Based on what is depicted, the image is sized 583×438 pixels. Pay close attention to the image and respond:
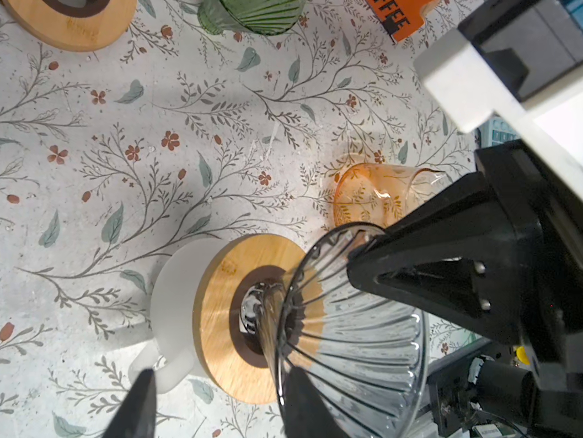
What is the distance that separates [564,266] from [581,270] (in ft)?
0.054

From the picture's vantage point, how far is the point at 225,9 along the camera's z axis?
0.260 metres

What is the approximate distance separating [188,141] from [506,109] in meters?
0.242

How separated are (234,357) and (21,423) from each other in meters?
0.156

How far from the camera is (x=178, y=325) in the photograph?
242mm

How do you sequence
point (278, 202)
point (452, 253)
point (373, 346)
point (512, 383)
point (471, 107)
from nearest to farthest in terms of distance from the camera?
1. point (471, 107)
2. point (452, 253)
3. point (373, 346)
4. point (278, 202)
5. point (512, 383)

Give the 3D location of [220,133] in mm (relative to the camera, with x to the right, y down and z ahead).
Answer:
(-69, -76, 343)

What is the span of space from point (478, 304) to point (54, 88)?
0.988 ft

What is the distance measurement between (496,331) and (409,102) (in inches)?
15.40

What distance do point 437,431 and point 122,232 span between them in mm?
461

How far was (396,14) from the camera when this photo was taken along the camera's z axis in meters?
0.489

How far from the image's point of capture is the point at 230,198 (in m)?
0.349

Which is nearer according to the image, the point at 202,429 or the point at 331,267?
the point at 331,267

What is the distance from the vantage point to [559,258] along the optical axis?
0.575 ft

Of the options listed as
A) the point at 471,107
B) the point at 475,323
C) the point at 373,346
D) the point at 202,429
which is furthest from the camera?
the point at 202,429

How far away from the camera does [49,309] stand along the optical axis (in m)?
0.248

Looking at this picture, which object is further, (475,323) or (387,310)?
(387,310)

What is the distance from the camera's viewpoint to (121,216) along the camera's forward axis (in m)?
0.282

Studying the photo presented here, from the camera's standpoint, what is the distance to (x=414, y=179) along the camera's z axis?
0.384 meters

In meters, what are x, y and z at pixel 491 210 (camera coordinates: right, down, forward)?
(0.085, -0.005, 0.185)

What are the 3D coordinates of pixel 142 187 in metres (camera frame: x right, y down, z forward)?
(-0.125, -0.024, 0.293)

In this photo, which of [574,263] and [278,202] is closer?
[574,263]

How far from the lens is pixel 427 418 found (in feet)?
1.721
